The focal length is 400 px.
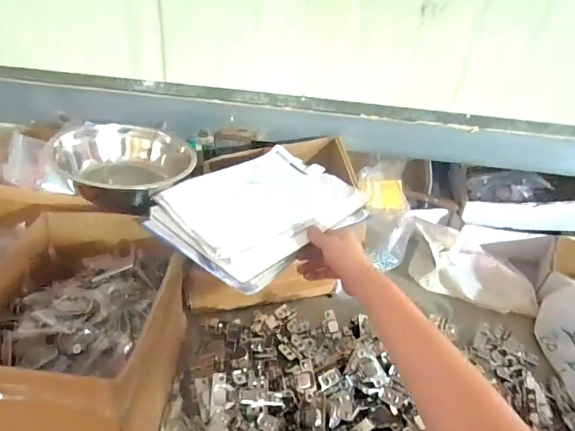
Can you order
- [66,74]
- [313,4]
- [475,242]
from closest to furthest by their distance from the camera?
[313,4] < [66,74] < [475,242]

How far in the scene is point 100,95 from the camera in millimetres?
859

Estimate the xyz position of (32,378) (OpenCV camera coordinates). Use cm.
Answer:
(-27.3, 17.5, 41.1)

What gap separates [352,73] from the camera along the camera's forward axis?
2.586 ft

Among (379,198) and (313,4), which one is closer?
(313,4)

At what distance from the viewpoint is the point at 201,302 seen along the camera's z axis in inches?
29.68

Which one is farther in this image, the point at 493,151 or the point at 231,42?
the point at 493,151

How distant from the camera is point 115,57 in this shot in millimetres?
806

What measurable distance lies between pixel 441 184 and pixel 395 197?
0.253 meters

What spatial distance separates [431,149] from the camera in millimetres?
1125

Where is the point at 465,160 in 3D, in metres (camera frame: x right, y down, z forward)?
(0.465, -0.144, 1.090)

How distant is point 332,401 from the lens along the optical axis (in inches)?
23.70

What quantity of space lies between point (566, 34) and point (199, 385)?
911 mm

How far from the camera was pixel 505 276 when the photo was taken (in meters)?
0.931

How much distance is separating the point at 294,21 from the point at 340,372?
63.2cm

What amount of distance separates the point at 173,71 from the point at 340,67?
34.0 centimetres

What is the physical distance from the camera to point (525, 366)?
2.529 ft

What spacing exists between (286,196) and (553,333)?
23.19 inches

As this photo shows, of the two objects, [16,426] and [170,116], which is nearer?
[16,426]

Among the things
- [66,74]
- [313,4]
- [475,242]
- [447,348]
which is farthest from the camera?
[475,242]

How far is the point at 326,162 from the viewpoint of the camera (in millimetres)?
888

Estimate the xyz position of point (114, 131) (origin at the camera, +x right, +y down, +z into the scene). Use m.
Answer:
(-0.325, -0.157, 0.731)

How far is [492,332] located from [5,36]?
1.155m
